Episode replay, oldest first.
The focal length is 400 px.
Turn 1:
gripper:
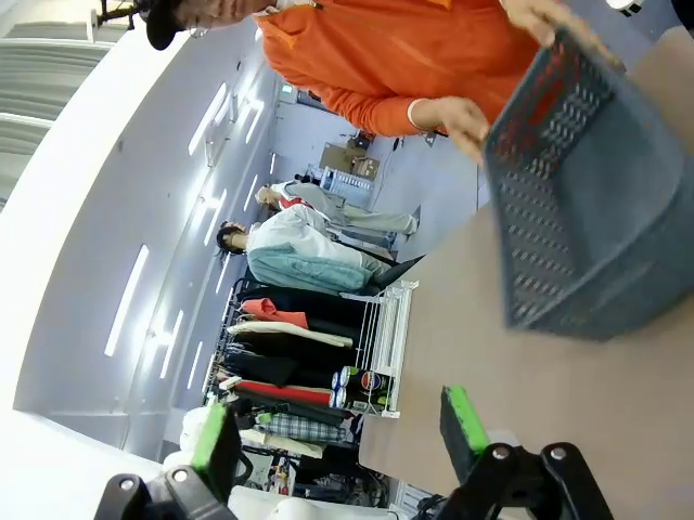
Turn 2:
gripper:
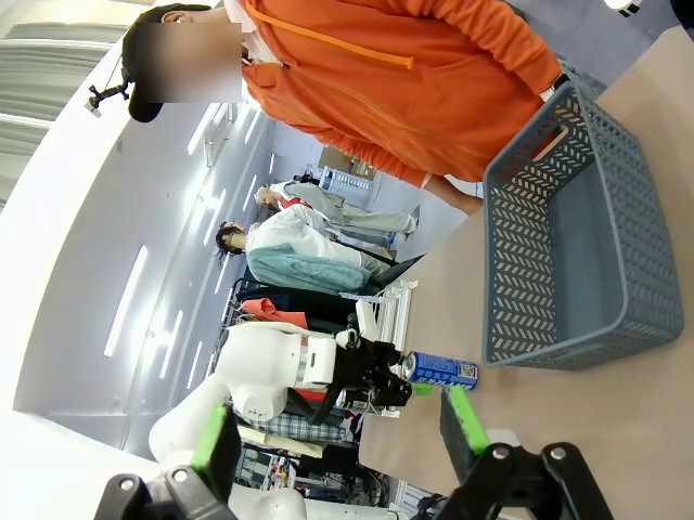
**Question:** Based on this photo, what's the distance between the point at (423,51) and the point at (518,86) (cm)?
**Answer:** 18.8 cm

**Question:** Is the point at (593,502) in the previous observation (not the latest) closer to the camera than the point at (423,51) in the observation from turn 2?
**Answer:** yes

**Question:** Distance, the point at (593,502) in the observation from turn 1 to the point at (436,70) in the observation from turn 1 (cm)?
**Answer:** 74.5 cm

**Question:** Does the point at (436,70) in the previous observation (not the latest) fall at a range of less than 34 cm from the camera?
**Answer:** no

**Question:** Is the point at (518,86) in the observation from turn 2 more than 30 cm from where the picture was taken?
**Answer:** yes

